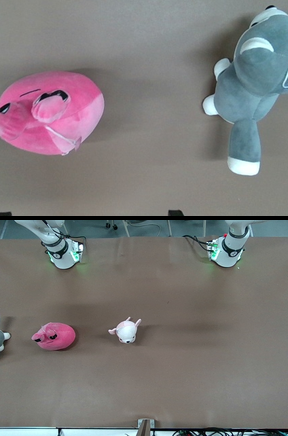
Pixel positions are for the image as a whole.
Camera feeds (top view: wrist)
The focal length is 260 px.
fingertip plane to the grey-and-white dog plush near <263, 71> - 22.0 cm
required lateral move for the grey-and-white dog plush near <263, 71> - right
